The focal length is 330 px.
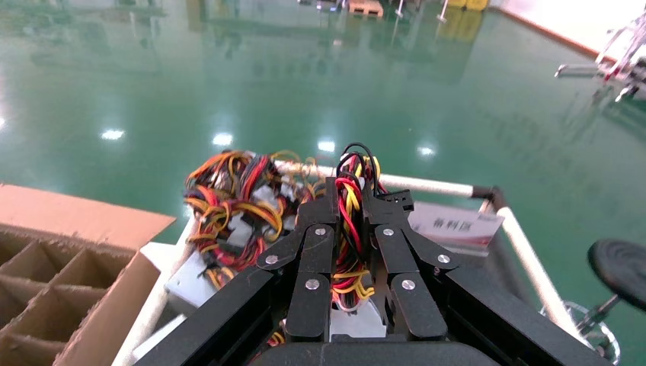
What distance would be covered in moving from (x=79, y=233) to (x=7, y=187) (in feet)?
0.825

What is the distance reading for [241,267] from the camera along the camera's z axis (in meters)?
0.459

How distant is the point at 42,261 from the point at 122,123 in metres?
1.959

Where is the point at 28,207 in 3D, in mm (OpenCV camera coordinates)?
(-562, 38, 624)

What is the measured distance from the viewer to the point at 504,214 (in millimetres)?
746

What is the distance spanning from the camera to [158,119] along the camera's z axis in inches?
91.33

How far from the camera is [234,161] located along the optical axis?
589 millimetres

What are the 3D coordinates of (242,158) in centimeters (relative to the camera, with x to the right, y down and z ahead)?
(-14.7, -5.1, 59.3)

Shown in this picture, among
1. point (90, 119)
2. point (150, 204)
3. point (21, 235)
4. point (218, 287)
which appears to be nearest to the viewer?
point (218, 287)

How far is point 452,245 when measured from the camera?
0.746 metres

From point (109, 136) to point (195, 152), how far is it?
1.880 feet

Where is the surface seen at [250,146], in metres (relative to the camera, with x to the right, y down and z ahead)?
(-0.493, -0.262, 2.186)

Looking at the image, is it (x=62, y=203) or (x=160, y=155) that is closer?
(x=62, y=203)

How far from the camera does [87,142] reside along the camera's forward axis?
203.4 centimetres

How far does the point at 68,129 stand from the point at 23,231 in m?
1.966

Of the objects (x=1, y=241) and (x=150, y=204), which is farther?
(x=150, y=204)

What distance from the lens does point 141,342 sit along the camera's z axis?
452mm

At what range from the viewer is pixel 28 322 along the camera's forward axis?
47.7cm

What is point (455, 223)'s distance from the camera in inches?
28.15

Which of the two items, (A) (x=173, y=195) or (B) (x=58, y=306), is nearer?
(B) (x=58, y=306)

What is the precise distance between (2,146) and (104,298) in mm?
2138

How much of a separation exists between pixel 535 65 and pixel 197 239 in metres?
4.403

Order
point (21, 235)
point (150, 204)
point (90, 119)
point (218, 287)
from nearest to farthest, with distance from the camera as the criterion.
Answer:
point (218, 287) → point (21, 235) → point (150, 204) → point (90, 119)
